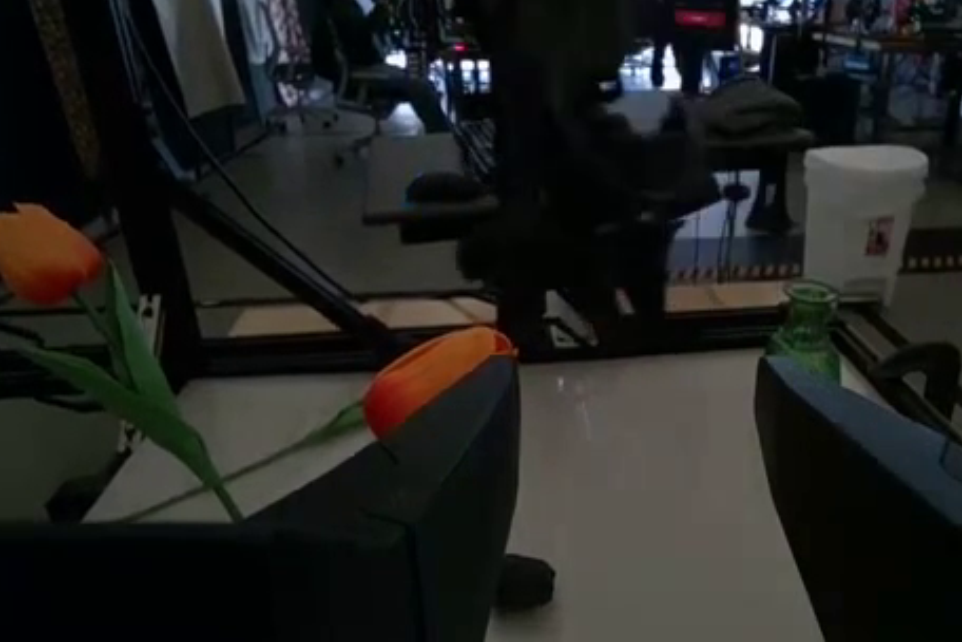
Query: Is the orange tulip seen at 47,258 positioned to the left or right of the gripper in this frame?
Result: Left
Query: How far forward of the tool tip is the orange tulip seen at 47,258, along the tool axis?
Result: 176mm
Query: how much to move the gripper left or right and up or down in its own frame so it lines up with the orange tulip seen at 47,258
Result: Left: 238mm, down: 44mm
